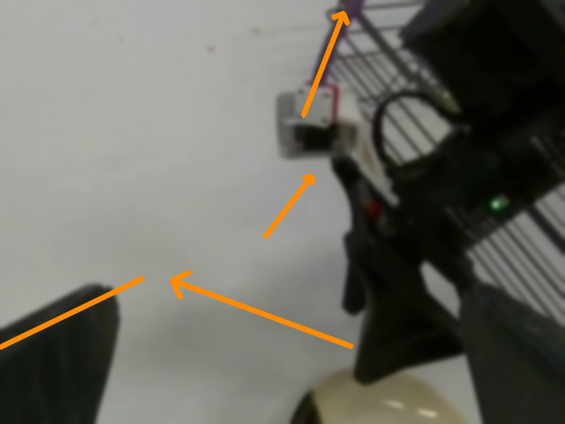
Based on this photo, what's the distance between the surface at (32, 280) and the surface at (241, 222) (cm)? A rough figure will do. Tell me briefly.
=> Approximately 16 cm.
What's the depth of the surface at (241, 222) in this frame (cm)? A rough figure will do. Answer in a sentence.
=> That's 51 cm.
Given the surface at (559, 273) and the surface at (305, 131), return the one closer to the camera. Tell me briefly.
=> The surface at (305, 131), it seems.
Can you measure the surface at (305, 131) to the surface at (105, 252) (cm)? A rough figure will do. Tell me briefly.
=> approx 20 cm
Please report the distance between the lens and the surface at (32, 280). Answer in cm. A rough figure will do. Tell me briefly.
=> 42 cm or so.
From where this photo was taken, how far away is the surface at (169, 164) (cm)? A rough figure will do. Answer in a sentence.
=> Its depth is about 52 cm.
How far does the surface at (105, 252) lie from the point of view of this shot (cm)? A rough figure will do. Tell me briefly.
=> 45 cm, roughly.
